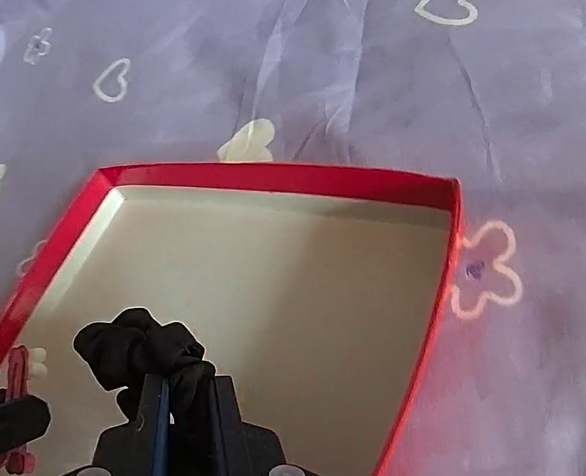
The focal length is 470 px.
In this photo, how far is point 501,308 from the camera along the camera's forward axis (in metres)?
0.153

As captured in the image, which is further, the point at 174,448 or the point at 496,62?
the point at 496,62

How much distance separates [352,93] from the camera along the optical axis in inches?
9.27

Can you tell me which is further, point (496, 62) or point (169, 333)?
point (496, 62)

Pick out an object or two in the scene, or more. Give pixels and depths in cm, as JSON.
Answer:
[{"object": "black scrunchie", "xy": [143, 347], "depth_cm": 12.6}]

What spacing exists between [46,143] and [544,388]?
36.5cm

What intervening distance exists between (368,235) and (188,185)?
0.104 m

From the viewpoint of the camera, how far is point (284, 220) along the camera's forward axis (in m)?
0.212

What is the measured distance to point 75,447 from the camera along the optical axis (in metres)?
0.177

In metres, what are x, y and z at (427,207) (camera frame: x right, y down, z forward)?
(0.053, -0.012, 0.178)

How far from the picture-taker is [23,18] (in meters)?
0.396

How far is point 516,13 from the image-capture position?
20.9cm

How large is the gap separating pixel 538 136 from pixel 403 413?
0.131 meters

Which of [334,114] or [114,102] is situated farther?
[114,102]

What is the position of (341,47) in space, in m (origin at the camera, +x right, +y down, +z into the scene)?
(0.032, -0.108, 0.251)

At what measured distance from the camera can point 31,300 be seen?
0.230m

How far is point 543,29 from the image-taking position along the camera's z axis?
0.652 ft

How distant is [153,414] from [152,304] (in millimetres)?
131
